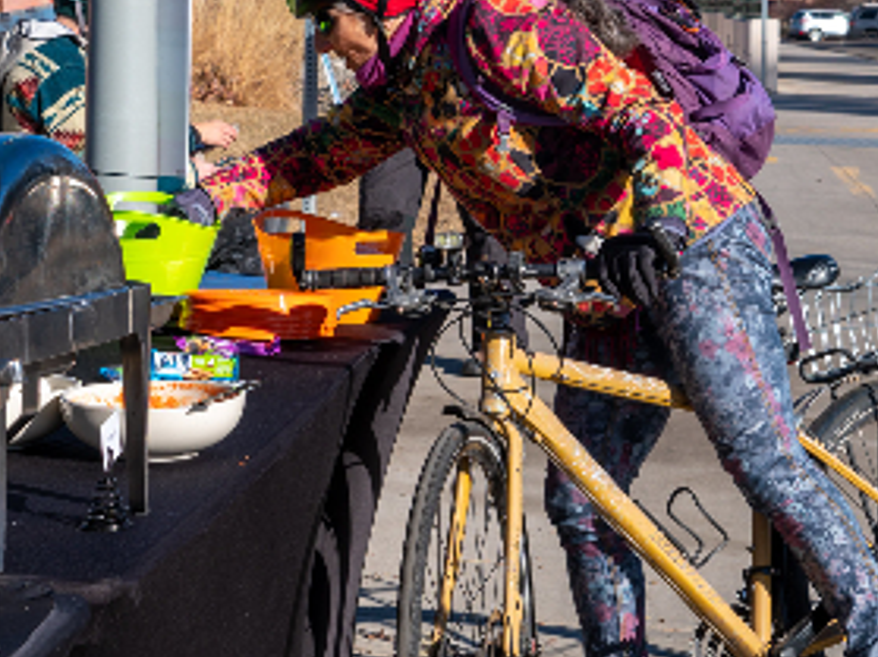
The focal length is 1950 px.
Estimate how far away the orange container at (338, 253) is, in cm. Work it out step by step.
Endpoints: (258, 248), (401, 248)
Physical span: about 30.1 cm
Span in the image = 401 - 258 = 143 px
Distance = focal length * physical span / span in the image = 1950 * 30.1 / 143 = 410.5 cm
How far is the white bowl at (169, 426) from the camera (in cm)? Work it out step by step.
Endpoints: (61, 412), (243, 412)
Physical span: about 27.1 cm
Span in the image = 243 - 61 = 182 px
Distance = focal length * physical span / span in the image = 1950 * 27.1 / 182 = 290.4 cm
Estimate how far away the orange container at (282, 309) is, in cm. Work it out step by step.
Endpoints: (182, 313), (373, 311)
Physical span: about 36.0 cm
Span in the image = sqrt((373 - 182)^2 + (313 - 311)^2) = 191 px
Distance = focal length * physical span / span in the image = 1950 * 36.0 / 191 = 367.5 cm
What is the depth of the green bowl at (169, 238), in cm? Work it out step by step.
Endpoints: (116, 230), (218, 230)
Physical span: about 17.6 cm
Span in the image = 218 - 116 = 102 px
Distance = focal length * physical span / span in the image = 1950 * 17.6 / 102 = 336.5 cm
